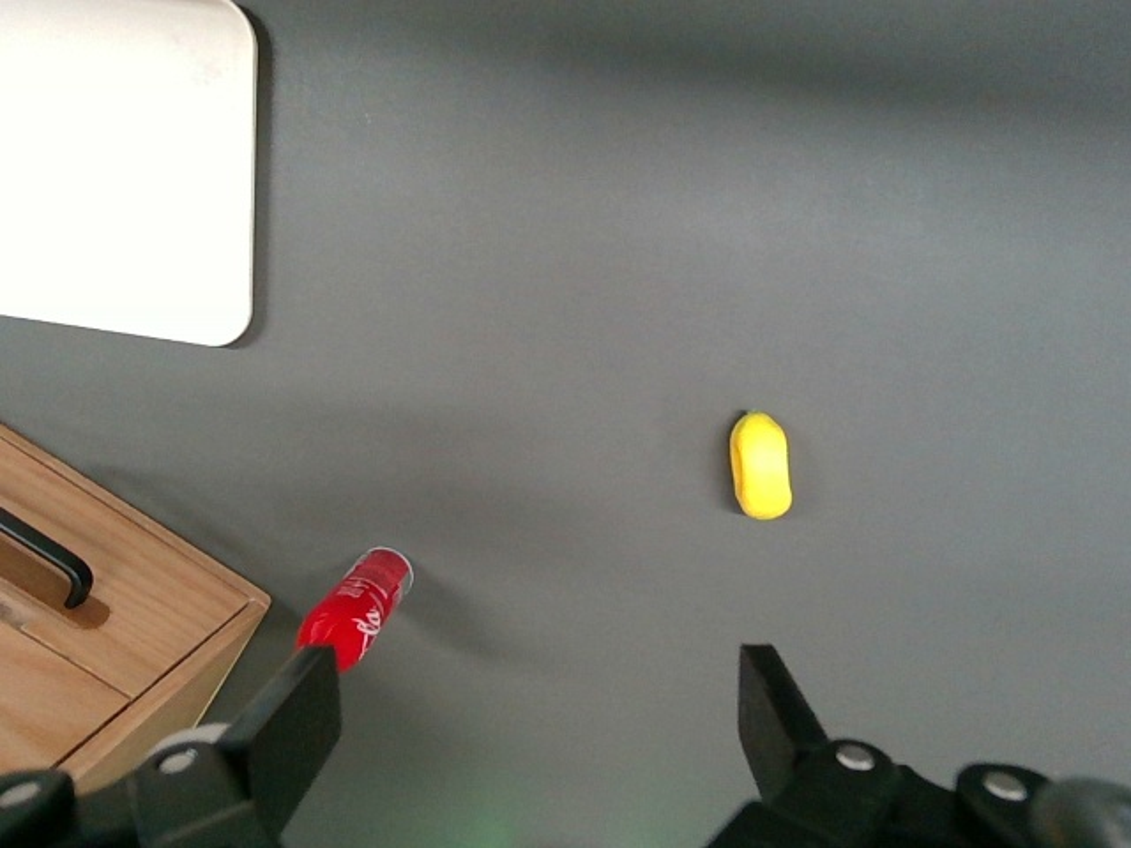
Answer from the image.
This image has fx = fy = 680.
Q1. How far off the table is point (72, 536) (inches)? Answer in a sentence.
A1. It's 2.8 inches up.

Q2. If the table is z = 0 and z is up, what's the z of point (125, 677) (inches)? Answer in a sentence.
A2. Its height is 6.2 inches.

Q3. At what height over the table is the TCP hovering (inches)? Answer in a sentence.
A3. The tips are 16.2 inches up.

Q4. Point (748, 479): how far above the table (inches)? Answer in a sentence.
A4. Its height is 1.9 inches.

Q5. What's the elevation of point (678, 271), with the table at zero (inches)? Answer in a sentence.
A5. It's 0.0 inches up.

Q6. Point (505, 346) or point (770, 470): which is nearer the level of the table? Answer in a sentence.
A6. Point (505, 346) is lower.

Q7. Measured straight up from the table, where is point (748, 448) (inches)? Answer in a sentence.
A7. Its height is 1.7 inches.

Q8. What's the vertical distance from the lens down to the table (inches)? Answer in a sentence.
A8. It's 21.5 inches up.

